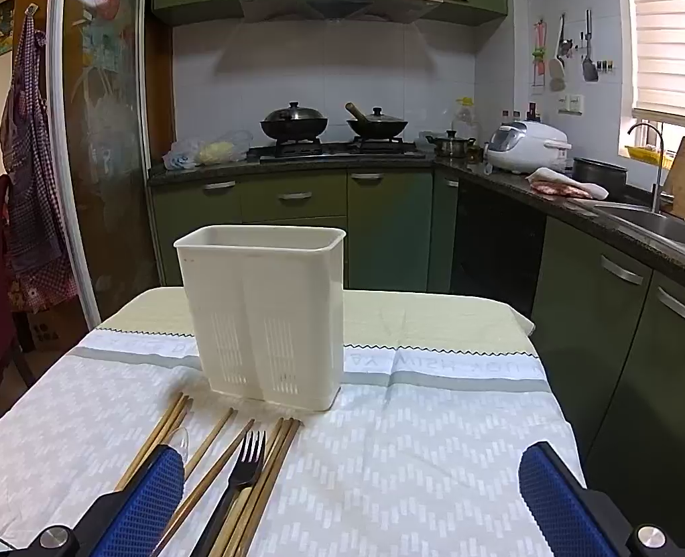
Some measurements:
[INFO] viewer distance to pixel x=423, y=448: 32 cm.
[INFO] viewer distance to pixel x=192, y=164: 185 cm.
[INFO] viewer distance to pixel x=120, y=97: 136 cm.
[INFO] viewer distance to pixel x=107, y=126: 125 cm.
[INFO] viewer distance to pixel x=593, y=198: 102 cm.
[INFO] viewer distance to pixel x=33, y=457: 29 cm.
